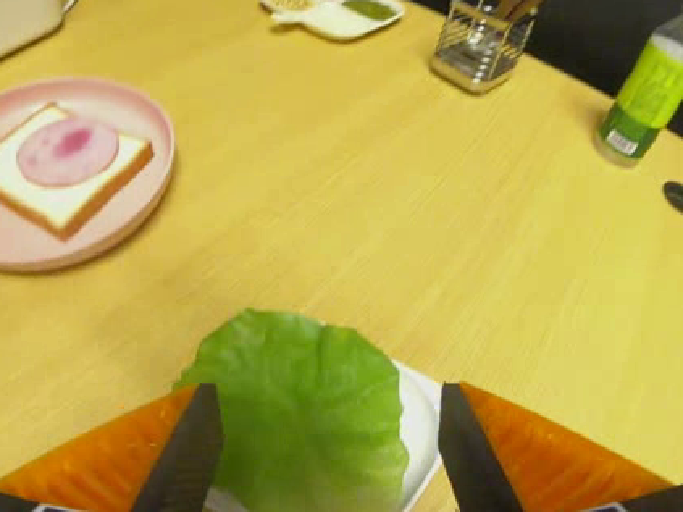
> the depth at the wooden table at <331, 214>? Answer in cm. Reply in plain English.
The depth of the wooden table at <331, 214> is 38.3 centimetres.
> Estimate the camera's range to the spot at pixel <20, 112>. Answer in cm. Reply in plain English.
The estimated depth of the spot at pixel <20, 112> from the camera is 36.6 centimetres.
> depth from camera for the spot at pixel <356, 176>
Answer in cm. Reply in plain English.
By my estimate, the spot at pixel <356, 176> is 41.3 centimetres from the camera.
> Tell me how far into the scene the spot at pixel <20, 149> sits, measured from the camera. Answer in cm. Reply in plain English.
The camera is separated from the spot at pixel <20, 149> by 32.9 centimetres.
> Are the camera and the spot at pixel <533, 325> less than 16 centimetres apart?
no
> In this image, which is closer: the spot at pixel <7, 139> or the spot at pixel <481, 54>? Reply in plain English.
Of the two, the spot at pixel <7, 139> and the spot at pixel <481, 54>, the one nearest the camera is the spot at pixel <7, 139>.
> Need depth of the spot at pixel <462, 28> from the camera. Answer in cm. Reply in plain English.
The range from the camera to the spot at pixel <462, 28> is 48.7 centimetres.
